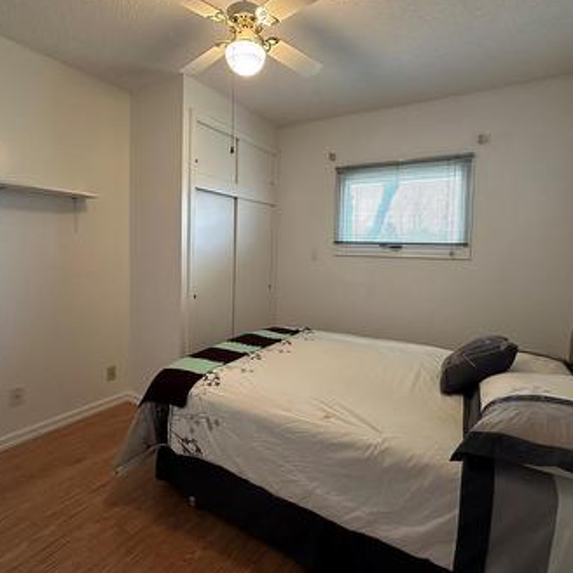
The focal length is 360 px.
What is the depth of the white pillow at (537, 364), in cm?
198.3
